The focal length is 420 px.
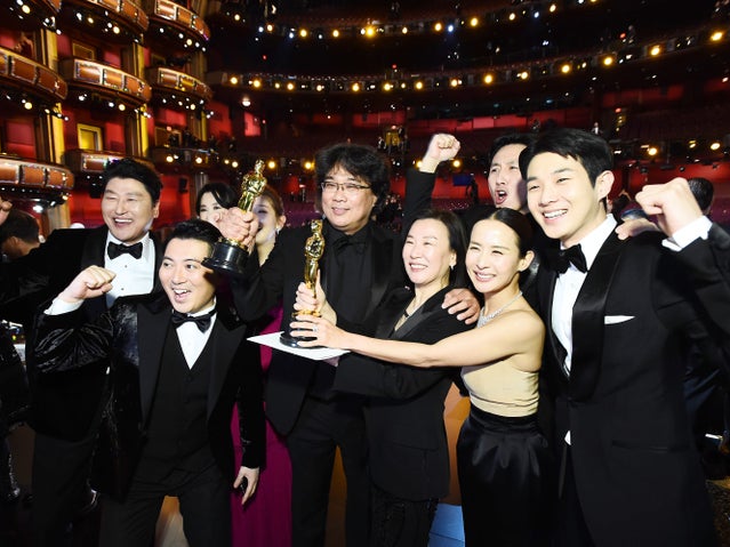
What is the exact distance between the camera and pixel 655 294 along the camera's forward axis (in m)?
1.25

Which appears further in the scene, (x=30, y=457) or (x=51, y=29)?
(x=51, y=29)

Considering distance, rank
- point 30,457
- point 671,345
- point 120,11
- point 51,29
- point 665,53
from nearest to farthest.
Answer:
point 671,345
point 30,457
point 51,29
point 120,11
point 665,53

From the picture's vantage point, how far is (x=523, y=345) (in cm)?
162

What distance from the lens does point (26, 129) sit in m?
12.1

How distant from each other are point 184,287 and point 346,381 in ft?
2.52

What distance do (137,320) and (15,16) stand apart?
1413cm

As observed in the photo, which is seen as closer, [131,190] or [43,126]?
[131,190]

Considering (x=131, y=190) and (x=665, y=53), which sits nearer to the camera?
(x=131, y=190)

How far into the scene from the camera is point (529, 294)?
1.89 metres

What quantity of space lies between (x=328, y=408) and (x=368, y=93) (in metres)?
21.0

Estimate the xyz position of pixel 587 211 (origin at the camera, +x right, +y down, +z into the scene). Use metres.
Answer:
(0.73, -0.20, 1.40)

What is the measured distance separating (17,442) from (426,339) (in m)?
4.28

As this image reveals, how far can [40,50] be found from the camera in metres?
12.0

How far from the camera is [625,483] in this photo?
1.34 meters

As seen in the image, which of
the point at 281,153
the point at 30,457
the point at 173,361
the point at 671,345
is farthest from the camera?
the point at 281,153

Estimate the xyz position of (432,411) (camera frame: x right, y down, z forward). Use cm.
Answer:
(28, 58, 177)

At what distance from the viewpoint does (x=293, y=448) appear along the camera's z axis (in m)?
2.07

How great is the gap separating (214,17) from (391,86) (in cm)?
845

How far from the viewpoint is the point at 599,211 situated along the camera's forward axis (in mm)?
1440

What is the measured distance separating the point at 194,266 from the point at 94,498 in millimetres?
2332

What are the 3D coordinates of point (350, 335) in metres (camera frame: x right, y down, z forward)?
(-0.05, 0.22, 1.52)

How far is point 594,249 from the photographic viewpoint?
141 cm
